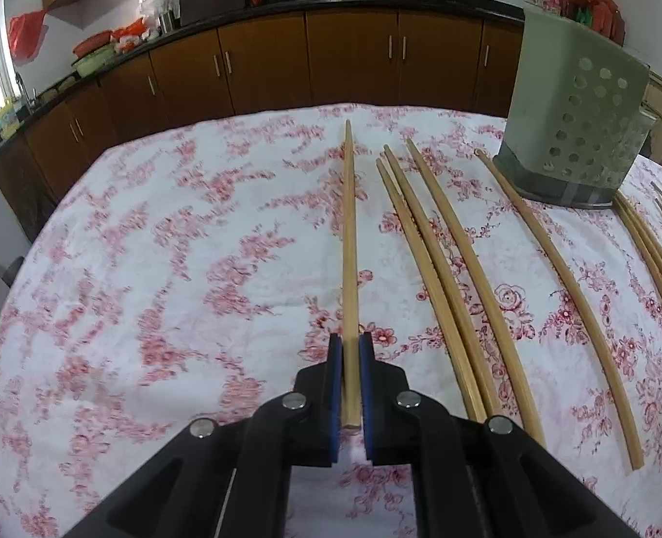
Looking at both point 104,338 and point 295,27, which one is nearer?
point 104,338

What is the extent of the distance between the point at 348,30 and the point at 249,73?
1.543 ft

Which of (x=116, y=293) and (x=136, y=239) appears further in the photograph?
(x=136, y=239)

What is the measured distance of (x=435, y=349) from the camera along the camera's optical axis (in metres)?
0.129

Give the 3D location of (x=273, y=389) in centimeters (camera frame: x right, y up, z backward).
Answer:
(-2.6, -5.3, -12.4)

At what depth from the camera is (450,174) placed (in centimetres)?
21.3

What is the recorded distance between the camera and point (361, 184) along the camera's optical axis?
209mm

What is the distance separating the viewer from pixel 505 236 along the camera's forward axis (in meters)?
0.169

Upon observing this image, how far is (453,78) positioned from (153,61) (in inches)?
55.66

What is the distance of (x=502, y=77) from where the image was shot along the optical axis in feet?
3.313

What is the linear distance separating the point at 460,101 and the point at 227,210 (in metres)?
1.394

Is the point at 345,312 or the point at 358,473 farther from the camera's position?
the point at 345,312

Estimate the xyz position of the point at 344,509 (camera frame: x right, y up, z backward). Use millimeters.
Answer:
(3, -94, -89)

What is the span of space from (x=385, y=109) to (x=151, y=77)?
4.667 ft

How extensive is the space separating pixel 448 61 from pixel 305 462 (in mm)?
1439

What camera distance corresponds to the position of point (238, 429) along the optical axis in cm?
6.9

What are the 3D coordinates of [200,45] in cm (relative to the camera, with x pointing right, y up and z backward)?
(-60.1, 98.5, -95.3)

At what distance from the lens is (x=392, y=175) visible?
0.214 meters

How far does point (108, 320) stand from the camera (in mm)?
150

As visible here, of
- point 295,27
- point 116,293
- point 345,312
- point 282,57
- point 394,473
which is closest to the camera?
point 394,473

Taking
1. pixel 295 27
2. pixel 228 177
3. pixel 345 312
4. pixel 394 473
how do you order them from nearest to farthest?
pixel 394 473 → pixel 345 312 → pixel 228 177 → pixel 295 27

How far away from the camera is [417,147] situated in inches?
9.41

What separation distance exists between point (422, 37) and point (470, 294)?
130.0 centimetres
